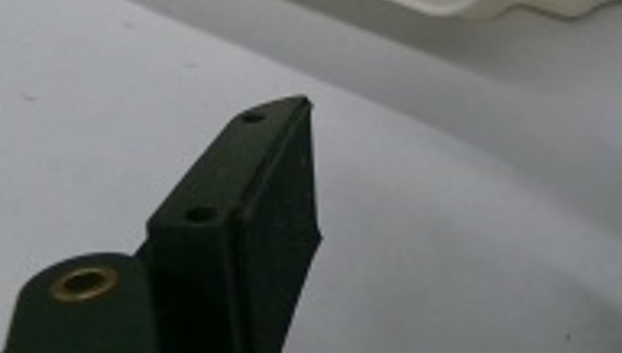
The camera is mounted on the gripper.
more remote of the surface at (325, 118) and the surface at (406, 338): the surface at (325, 118)
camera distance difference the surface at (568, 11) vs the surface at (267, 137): 62 millimeters
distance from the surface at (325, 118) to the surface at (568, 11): 59 millimeters
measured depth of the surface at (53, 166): 154 millimeters
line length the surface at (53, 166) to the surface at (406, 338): 81 millimeters
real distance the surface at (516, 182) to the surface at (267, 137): 63 millimeters
